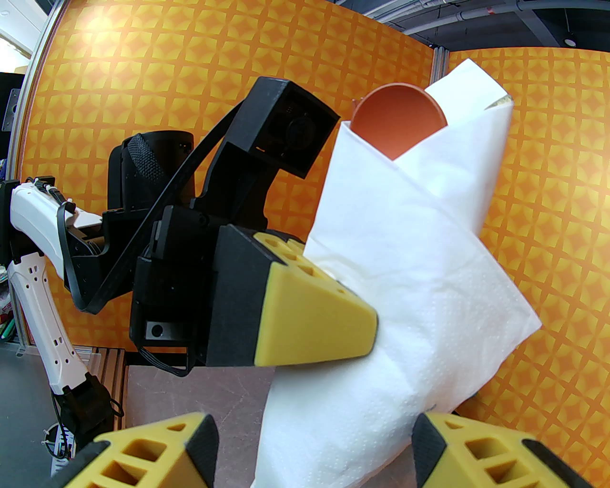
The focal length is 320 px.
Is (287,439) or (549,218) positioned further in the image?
(549,218)

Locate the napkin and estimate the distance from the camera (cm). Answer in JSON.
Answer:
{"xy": [410, 286], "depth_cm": 9.1}

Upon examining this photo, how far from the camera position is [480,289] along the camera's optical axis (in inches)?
3.41

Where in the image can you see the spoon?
(398,119)

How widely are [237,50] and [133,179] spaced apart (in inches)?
21.66

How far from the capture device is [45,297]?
0.30 m

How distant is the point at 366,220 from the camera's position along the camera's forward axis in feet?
0.34

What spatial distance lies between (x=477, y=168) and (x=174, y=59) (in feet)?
2.19

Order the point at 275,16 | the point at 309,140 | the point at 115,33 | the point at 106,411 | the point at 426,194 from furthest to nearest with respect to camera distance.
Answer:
the point at 275,16, the point at 115,33, the point at 106,411, the point at 309,140, the point at 426,194

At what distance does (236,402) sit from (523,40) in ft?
12.64

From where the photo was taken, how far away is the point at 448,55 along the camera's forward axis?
2.326ft

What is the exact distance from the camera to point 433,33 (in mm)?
2782

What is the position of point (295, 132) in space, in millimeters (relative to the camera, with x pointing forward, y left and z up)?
(161, 8, 70)

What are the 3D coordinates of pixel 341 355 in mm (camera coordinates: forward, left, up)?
(94, -10, -28)

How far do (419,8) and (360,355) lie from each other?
3.30 metres

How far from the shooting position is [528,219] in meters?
0.55

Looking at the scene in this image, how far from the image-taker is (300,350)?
92mm

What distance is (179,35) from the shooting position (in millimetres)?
491

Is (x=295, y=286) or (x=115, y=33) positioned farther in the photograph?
(x=115, y=33)
